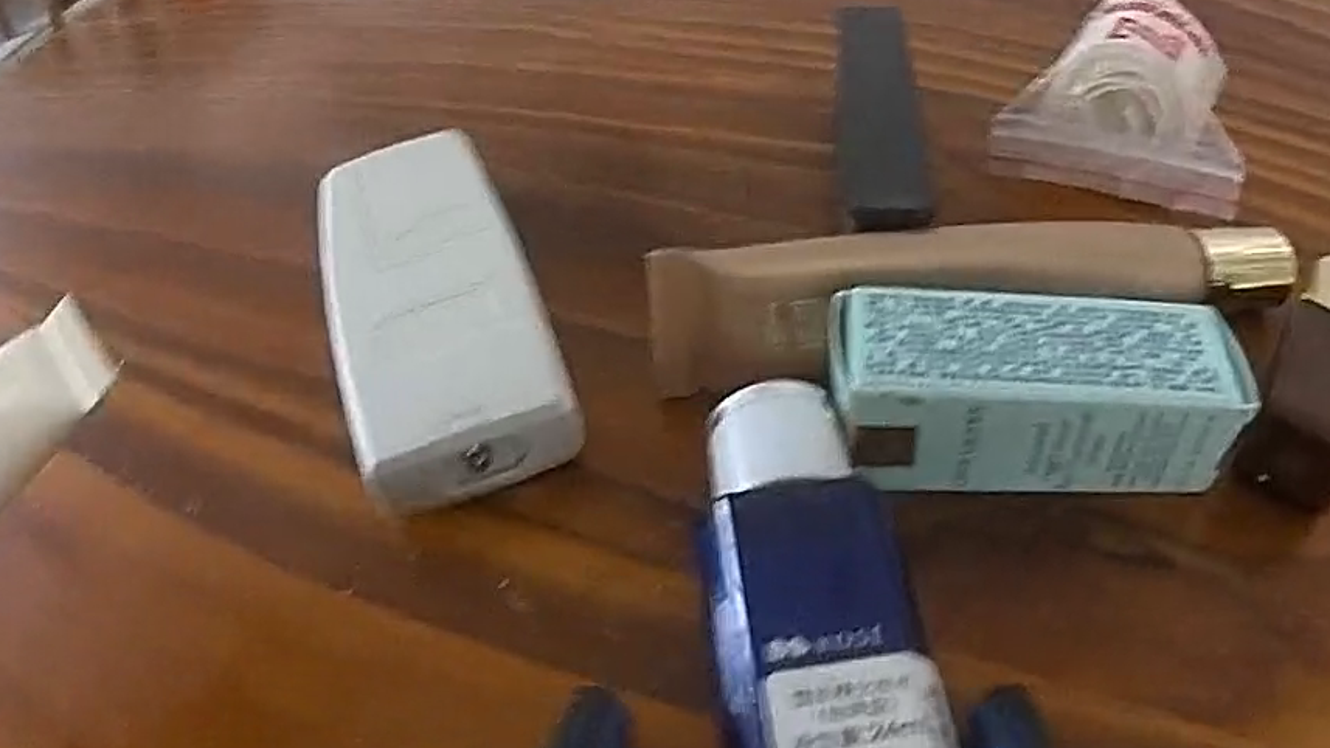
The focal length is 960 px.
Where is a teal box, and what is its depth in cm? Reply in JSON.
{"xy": [1034, 373], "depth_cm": 14.0}
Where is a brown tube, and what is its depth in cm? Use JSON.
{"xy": [1023, 258], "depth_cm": 16.0}
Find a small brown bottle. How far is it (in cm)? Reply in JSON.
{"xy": [1313, 404], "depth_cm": 14.3}
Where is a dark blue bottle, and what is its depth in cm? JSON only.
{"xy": [840, 652], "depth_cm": 11.1}
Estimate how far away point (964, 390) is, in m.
0.14
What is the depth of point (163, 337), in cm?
18.5
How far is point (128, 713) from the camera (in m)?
0.13
